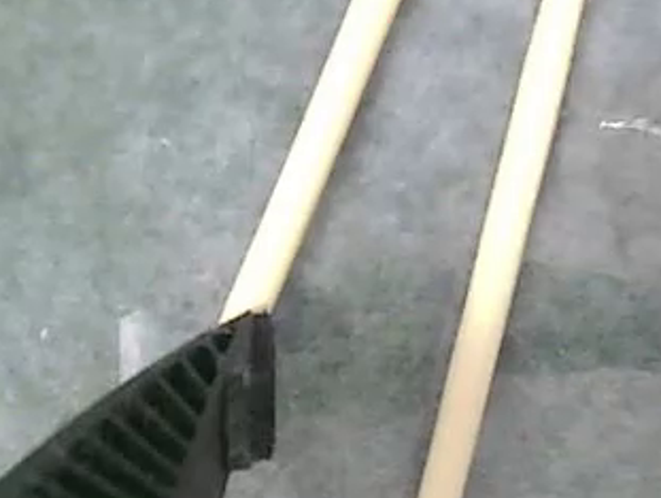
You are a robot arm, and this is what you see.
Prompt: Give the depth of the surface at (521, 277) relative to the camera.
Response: 13.0 centimeters

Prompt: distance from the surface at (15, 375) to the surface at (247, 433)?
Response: 3.5 centimeters

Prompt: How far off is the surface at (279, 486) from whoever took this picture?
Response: 13.3 centimeters

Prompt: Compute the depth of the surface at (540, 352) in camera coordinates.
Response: 13.2 centimeters

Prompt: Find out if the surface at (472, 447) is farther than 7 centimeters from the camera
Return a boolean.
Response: true

